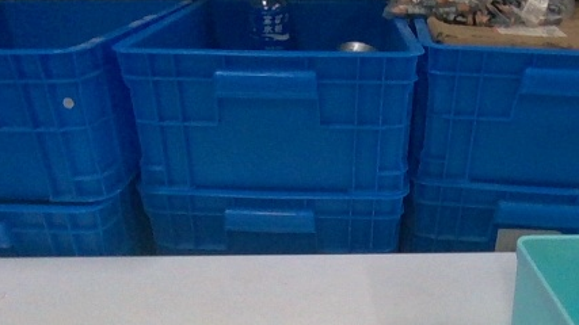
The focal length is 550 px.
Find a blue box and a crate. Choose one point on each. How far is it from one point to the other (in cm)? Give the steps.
Blue box: at (507, 115), depth: about 61.0 cm
Crate: at (312, 118), depth: about 57.7 cm
Gap in the image plane: about 21.6 cm
Depth gap = 61.0 - 57.7 = 3.3 cm
Straight-line distance = sqrt(gap in the image plane^2 + depth gap^2) = sqrt(21.6^2 + 3.3^2) = 21.9 cm
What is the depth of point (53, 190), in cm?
57.8
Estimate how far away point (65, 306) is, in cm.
52.3
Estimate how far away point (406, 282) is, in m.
0.559
